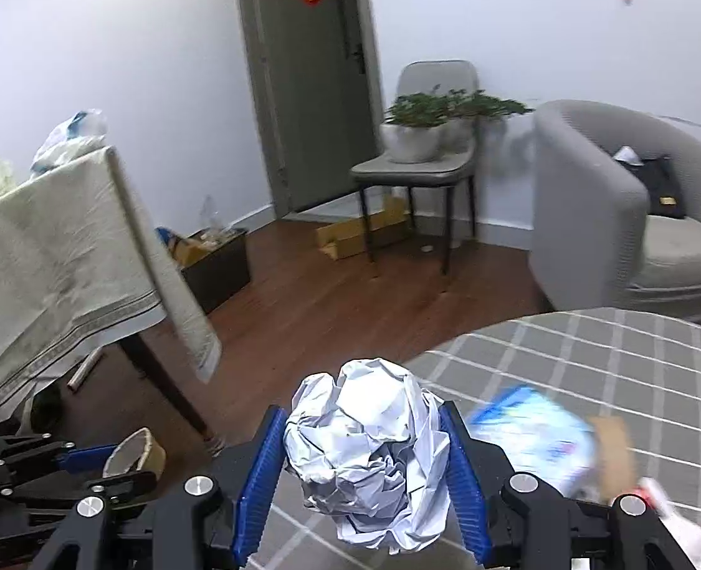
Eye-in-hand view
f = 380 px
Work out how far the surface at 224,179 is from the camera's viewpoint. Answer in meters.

2.054 meters

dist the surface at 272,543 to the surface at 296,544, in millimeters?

13 millimeters

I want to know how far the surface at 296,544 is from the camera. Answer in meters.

0.161 meters

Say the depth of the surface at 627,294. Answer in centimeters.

70.5 centimeters

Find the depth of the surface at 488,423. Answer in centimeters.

19.5 centimeters

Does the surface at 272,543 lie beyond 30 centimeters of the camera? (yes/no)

no

